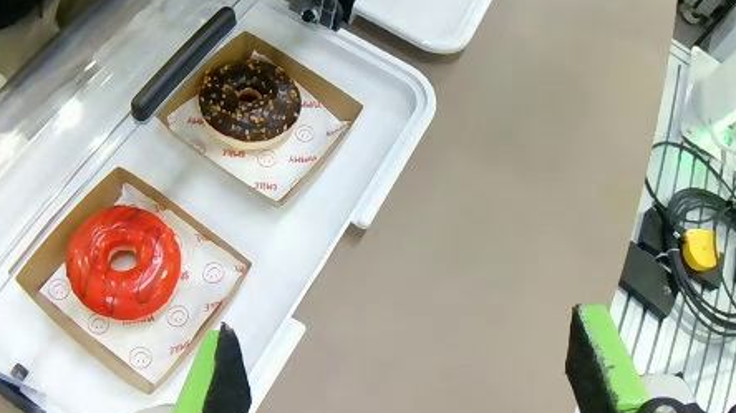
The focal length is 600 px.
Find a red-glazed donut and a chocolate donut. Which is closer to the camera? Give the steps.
Red-glazed donut: at (130, 294), depth ≈ 42.0 cm
Chocolate donut: at (247, 98), depth ≈ 52.8 cm
Depths: 42.0 < 52.8
Closer: red-glazed donut
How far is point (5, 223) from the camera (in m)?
0.303
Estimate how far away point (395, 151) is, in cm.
54.5
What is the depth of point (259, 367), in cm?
42.8
